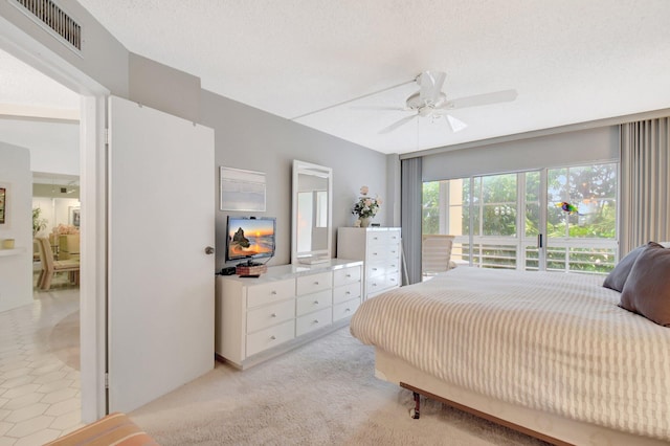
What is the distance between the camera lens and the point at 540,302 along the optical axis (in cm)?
185

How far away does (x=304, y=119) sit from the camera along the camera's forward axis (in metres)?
3.63

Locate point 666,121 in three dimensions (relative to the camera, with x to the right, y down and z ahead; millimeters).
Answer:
(3636, -1108, 3254)

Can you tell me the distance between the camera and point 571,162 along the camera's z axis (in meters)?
3.90

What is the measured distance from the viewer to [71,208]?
816 centimetres

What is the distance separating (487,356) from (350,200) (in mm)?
3234

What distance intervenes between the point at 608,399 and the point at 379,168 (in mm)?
4315

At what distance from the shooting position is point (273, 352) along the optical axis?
9.12 feet

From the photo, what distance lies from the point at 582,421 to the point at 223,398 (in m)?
2.13

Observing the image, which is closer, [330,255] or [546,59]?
[546,59]

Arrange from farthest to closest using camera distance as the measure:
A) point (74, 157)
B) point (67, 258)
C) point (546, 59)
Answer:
point (67, 258) → point (74, 157) → point (546, 59)

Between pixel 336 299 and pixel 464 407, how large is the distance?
181 cm

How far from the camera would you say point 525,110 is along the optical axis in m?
3.28

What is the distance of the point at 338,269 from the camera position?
11.3 feet

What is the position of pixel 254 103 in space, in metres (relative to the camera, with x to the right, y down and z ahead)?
(-0.84, -1.26, 3.12)

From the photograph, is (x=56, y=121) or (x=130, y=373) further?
(x=56, y=121)

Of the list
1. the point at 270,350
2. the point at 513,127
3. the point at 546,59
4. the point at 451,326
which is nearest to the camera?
the point at 451,326

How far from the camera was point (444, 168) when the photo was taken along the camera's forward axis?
5.01 metres

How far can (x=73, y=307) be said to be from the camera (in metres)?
4.29

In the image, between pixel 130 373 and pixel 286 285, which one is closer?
pixel 130 373

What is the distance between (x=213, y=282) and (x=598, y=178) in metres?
4.81

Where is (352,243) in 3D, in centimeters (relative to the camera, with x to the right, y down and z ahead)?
(24, 28, 411)

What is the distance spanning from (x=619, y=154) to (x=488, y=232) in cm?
186
